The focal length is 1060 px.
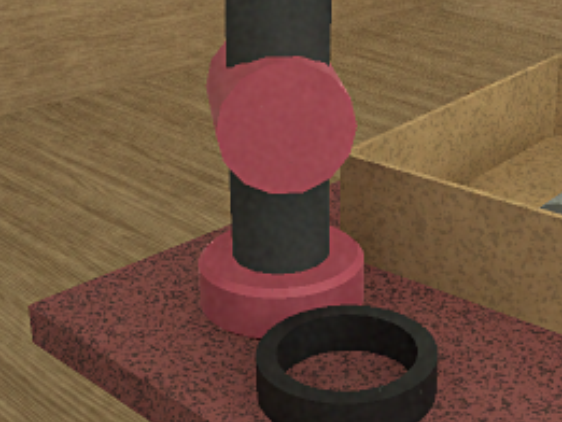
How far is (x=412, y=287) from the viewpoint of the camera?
2.250ft

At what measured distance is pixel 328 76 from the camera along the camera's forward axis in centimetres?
57.4

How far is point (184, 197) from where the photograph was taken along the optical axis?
2.85m

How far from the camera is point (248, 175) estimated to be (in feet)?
1.94

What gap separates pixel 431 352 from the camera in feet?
1.87

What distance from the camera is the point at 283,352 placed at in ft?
1.95

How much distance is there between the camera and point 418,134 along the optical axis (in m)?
0.76

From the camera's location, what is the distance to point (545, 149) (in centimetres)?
89.1
